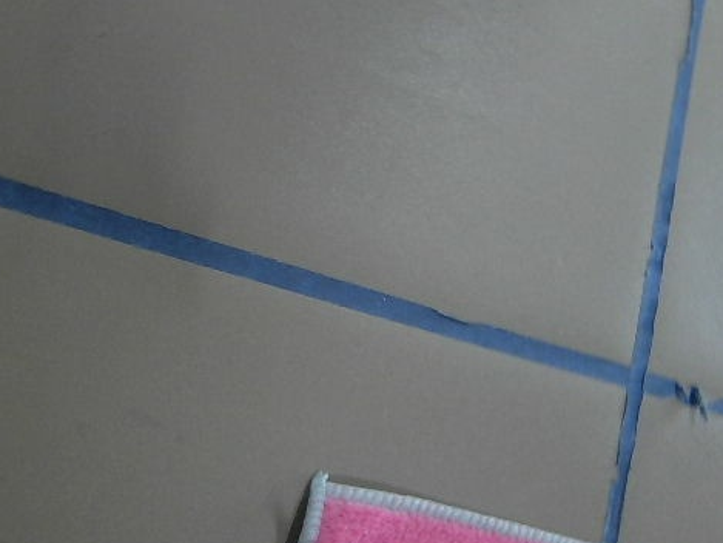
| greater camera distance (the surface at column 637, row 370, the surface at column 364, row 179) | The surface at column 637, row 370 |
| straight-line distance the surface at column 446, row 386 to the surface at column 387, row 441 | 3.5 centimeters |
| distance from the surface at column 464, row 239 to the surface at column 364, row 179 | 5.3 centimeters |
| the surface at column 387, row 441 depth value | 29.3 centimeters |
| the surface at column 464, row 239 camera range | 31.3 centimeters |
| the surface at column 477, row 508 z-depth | 30.7 centimeters |
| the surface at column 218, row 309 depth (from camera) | 26.8 centimeters |
